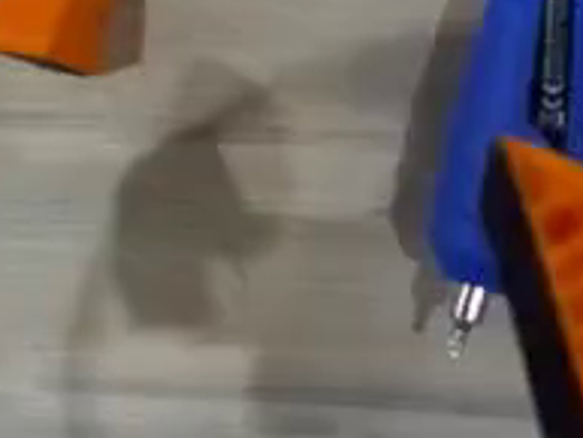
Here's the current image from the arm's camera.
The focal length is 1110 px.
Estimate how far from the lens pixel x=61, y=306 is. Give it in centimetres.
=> about 38.5 cm
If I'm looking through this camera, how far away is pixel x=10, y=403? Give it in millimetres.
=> about 387 mm
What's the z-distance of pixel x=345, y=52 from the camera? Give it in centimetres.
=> about 37.9 cm
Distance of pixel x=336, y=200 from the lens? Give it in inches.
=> about 15.1 in
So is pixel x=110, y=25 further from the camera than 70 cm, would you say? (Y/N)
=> N
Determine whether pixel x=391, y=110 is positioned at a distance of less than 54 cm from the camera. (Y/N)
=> Y
